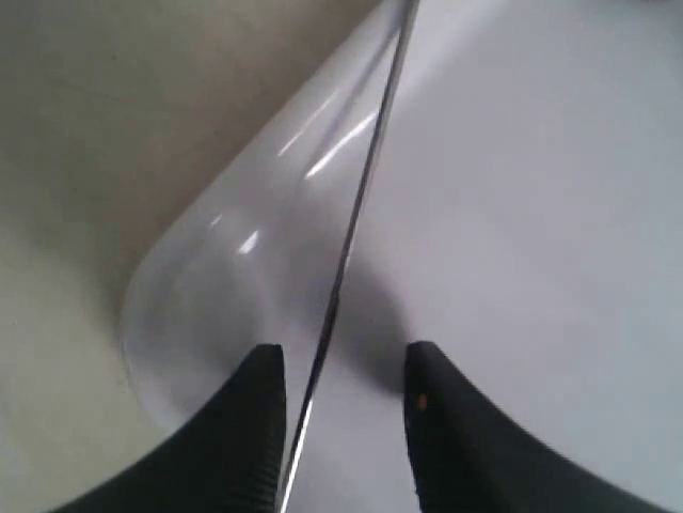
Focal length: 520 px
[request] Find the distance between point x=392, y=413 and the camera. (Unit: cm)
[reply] 12.6 cm
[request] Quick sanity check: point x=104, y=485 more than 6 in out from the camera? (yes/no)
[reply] No
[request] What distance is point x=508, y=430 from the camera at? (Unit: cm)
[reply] 8.1 cm
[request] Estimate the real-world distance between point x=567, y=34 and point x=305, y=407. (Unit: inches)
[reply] 4.1 in
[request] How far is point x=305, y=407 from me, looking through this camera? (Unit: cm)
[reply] 12.6 cm
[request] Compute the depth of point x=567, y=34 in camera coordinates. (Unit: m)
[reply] 0.118 m
